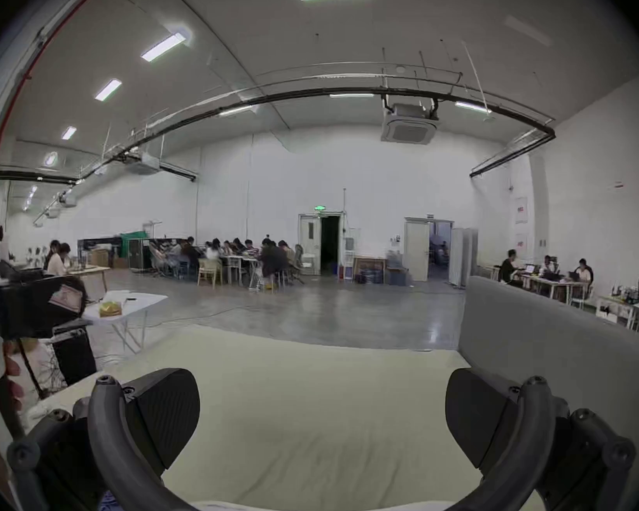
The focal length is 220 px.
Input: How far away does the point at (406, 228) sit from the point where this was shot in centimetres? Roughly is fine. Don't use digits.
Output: six hundred ninety-seven centimetres
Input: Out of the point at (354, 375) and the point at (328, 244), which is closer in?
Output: the point at (354, 375)
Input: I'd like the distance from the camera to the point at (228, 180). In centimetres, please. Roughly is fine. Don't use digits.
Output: seven hundred eighty-one centimetres
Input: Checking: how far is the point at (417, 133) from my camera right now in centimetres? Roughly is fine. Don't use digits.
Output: three hundred fifty-eight centimetres
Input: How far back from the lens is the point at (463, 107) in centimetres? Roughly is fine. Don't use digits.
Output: four hundred seventy-four centimetres
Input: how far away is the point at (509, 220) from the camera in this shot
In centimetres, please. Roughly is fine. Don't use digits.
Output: six hundred seventeen centimetres
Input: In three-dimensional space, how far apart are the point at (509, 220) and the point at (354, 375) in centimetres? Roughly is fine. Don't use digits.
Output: eight hundred eighty-one centimetres
